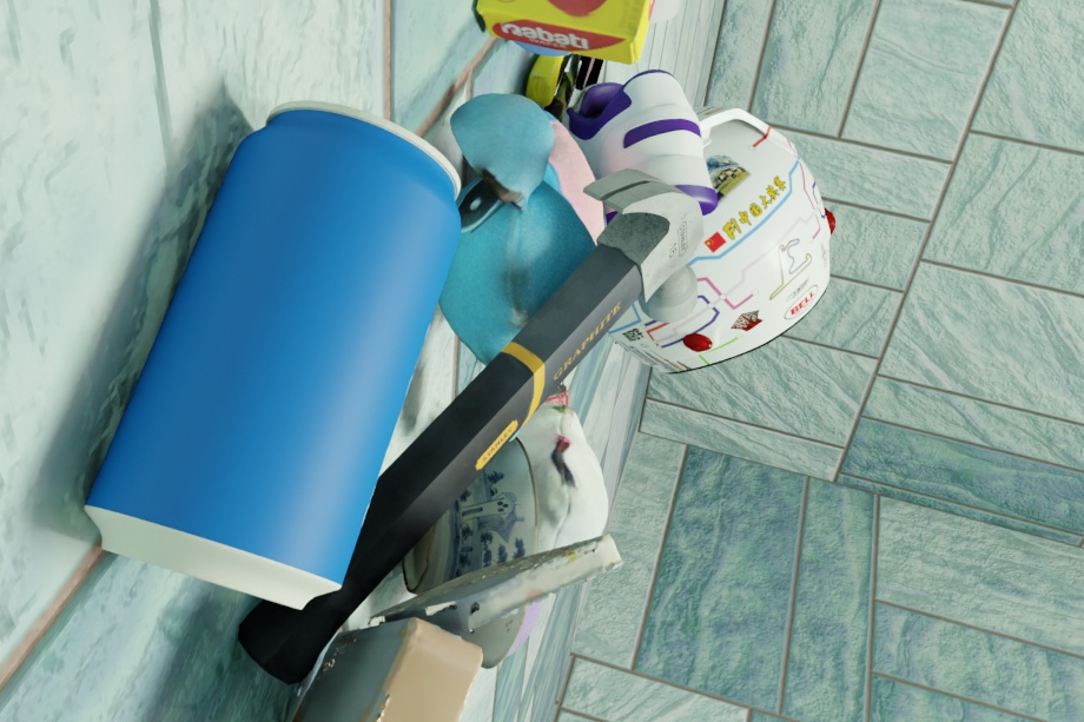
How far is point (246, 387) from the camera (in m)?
0.30
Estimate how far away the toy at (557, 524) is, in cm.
78.7
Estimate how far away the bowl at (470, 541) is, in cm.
69.8
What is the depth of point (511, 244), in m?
0.60
